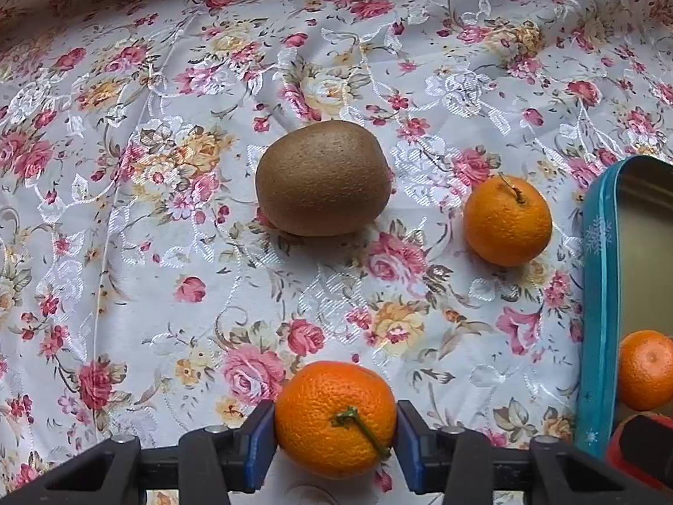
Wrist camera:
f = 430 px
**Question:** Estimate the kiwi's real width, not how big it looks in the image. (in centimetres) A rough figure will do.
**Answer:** 6 cm.

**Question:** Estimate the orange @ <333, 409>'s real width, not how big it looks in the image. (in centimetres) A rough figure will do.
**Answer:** 4 cm.

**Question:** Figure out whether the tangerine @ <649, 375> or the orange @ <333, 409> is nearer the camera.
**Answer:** The orange.

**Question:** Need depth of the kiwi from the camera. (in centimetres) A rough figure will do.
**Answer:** 16 cm.

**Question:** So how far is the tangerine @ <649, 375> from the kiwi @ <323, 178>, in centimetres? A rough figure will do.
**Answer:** 18 cm.

